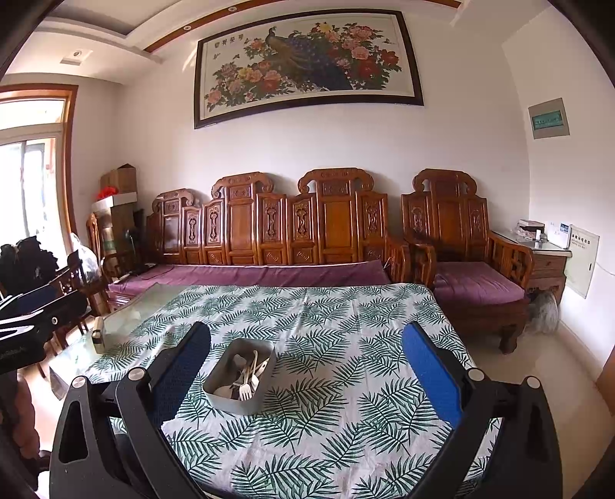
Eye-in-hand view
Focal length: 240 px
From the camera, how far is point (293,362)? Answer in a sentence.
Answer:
From the look of it, point (293,362) is 1.9 feet from the camera.
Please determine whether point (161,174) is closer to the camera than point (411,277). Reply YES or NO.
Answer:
NO.
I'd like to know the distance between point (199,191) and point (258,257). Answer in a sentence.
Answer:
Between point (199,191) and point (258,257), the distance is 2.6 feet.
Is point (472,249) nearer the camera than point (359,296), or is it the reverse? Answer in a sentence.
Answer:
Measured from the camera, the closer of point (472,249) and point (359,296) is point (359,296).
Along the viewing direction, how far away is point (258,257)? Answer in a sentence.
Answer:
The distance from the camera to point (258,257) comes out to 5.6 feet.
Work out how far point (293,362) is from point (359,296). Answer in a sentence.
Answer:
The distance separating point (293,362) and point (359,296) is roughly 1.4 feet.
